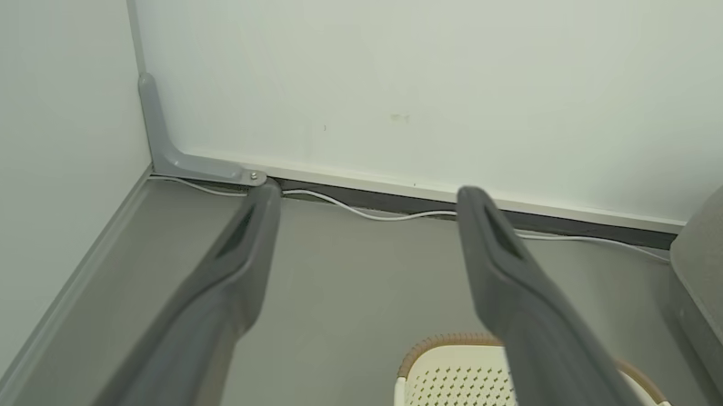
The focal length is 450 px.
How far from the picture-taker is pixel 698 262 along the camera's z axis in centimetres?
60.9

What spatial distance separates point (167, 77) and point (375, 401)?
1.755ft

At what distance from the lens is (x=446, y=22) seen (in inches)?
23.42

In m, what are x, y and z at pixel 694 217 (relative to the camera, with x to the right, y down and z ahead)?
(0.476, 0.021, 0.638)

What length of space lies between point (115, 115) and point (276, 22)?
250mm

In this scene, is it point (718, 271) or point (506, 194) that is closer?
point (718, 271)

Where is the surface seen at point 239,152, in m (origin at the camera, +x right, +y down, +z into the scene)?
(-0.204, -0.085, 0.737)

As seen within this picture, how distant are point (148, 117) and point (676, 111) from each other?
796 mm

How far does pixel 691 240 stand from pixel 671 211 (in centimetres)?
18.0

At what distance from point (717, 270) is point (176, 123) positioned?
2.610ft

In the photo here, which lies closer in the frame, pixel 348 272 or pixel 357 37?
pixel 357 37

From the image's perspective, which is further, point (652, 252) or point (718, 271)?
point (652, 252)

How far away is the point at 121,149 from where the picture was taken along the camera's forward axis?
60.1 centimetres

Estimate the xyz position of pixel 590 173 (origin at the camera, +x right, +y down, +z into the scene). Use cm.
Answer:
(38.2, -5.0, 74.6)

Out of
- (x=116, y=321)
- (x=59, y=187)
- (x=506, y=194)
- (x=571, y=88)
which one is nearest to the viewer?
(x=59, y=187)

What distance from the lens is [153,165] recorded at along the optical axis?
702 millimetres

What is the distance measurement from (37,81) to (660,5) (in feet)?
2.435

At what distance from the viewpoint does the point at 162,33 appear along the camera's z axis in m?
0.606

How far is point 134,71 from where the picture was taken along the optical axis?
0.600 m

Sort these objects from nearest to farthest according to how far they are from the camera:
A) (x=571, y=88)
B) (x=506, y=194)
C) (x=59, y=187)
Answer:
(x=59, y=187) → (x=571, y=88) → (x=506, y=194)

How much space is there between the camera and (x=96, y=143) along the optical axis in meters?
0.537

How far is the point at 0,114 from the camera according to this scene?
0.377 metres

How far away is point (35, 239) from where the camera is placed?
17.76 inches
